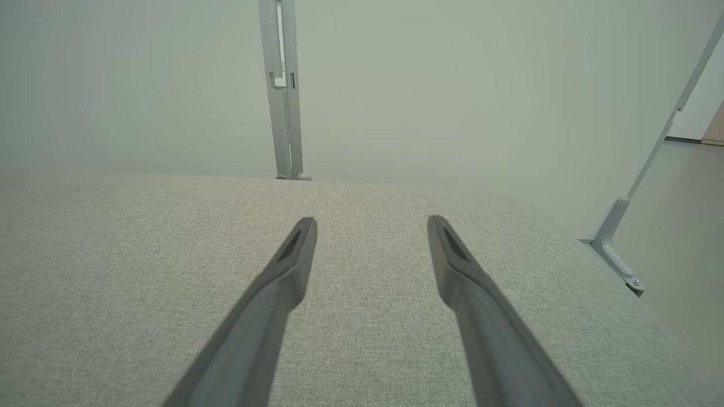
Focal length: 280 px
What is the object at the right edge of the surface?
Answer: It is a slanted grey metal bracket or support with a foot fixed at its base.
I'm trying to tell which is farther from the camera, point [490, 216] or point [87, 235].
Answer: point [490, 216]
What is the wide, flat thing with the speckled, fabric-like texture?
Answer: It is a flat surface with a beige-grey, woven-looking covering, like a tabletop or desk.
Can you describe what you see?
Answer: I see my two grey gripper fingers over an empty, speckled beige-grey surface, with a plain pale wall or panel behind it and metal supports at the back and on the right.
